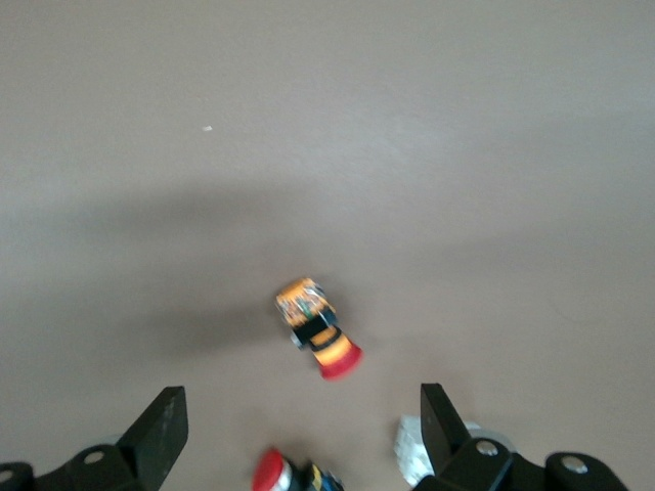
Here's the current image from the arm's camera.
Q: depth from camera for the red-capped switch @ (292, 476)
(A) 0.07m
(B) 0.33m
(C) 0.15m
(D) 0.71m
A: B
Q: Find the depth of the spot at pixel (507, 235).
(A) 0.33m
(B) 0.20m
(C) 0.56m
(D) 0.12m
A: A
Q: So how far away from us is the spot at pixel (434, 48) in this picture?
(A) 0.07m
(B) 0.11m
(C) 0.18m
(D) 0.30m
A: D
